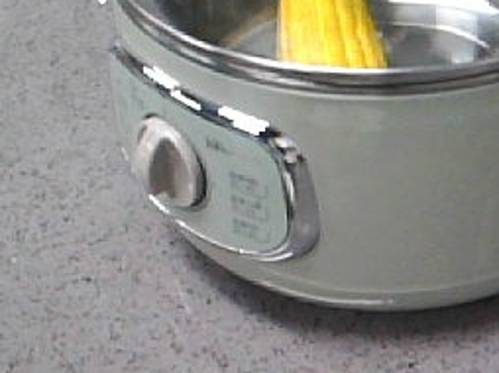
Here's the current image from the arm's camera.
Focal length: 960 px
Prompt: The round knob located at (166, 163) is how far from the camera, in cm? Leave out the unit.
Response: 38.4

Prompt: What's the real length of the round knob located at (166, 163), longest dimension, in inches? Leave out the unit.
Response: 1.5

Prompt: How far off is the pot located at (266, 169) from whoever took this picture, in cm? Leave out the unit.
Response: 36.1

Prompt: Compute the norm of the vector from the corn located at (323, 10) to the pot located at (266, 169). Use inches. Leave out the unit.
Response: 4.8

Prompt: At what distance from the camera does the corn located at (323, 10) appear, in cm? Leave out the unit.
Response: 45.1

